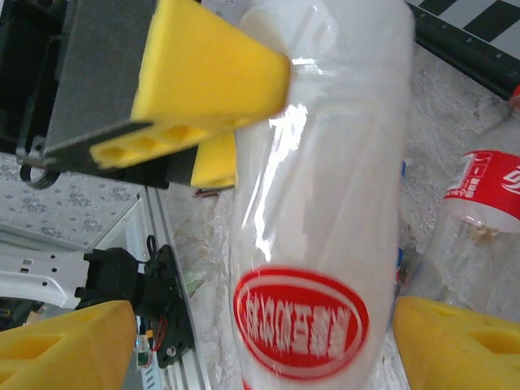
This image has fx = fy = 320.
left or right of the gripper, the bottle at (313, 240)? Right.
Up or down from the gripper's aim in the wrist cam: how far to the bottle at (313, 240)? Use centimeters. Up 2.4 cm.
